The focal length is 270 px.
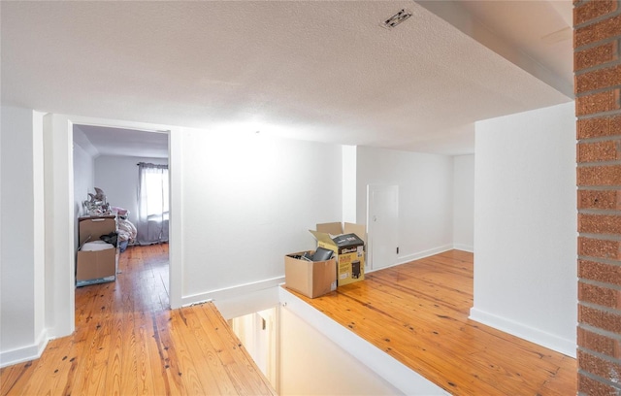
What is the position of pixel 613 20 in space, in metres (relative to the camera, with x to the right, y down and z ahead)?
(1.04, -0.61, 0.94)

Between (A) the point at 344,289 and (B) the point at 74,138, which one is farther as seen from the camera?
(B) the point at 74,138

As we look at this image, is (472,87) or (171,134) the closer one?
(472,87)

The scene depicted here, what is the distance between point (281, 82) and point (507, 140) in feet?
6.99

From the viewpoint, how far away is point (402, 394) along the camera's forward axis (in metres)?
2.07

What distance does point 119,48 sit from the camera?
1.24 metres

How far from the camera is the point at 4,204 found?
2059 millimetres

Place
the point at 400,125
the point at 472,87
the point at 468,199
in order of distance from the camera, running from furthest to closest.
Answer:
the point at 468,199 → the point at 400,125 → the point at 472,87

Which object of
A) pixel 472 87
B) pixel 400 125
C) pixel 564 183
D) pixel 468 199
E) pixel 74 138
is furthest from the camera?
pixel 468 199

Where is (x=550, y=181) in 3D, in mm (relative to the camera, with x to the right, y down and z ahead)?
(1947, -130, 2219)

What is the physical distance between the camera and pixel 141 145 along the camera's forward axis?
5.11 m

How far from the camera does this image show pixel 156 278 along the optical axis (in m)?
4.00

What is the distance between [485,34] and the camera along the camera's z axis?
1261 millimetres

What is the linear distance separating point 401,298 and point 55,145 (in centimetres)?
376

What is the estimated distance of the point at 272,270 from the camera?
11.7 ft

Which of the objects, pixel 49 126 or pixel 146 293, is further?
pixel 146 293

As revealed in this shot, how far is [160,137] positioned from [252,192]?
2200 millimetres

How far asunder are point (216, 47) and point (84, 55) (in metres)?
0.66

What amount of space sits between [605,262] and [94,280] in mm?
4949

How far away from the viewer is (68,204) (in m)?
2.47

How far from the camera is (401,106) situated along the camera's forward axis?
7.05 feet

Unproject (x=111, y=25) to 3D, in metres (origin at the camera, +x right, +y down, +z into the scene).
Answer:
(-0.78, -0.67, 1.07)

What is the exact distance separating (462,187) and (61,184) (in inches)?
240
